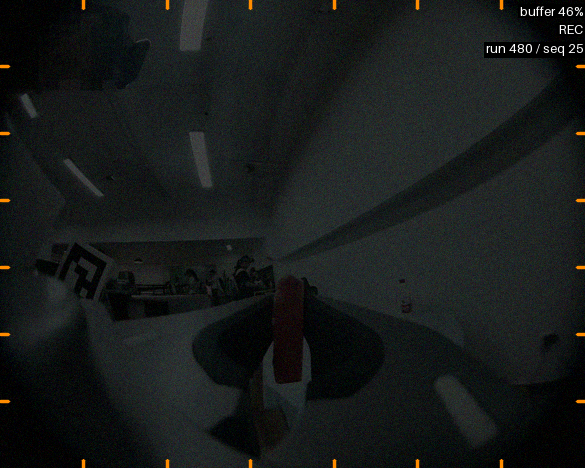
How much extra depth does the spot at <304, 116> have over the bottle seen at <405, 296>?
0.97 m
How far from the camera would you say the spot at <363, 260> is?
1.22 m
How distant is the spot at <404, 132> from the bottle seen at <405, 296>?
1.01 m
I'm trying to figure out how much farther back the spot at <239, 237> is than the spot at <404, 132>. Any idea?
2.74 m
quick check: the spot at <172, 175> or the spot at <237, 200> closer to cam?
The spot at <172, 175>
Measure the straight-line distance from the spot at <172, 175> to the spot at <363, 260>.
3.83 m
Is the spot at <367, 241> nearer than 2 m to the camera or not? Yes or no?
Yes
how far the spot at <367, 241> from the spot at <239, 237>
3.01 m
